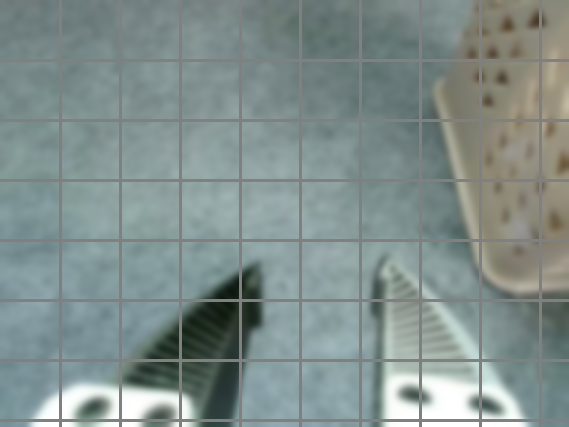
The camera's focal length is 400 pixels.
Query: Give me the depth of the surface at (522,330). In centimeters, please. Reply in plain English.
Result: Roughly 19.9 centimeters.
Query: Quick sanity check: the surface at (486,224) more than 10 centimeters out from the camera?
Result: Yes.
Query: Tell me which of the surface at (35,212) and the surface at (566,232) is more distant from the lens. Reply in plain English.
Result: The surface at (35,212) is farther.
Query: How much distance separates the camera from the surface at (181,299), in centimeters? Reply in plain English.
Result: 21.3 centimeters, roughly.
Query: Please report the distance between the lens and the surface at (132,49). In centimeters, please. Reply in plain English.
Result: Somewhere near 29.2 centimeters.
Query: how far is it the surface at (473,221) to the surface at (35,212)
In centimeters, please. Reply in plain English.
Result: Around 24.9 centimeters, point to point.
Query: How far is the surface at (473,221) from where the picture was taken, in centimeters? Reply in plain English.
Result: I'd estimate 21.1 centimeters.
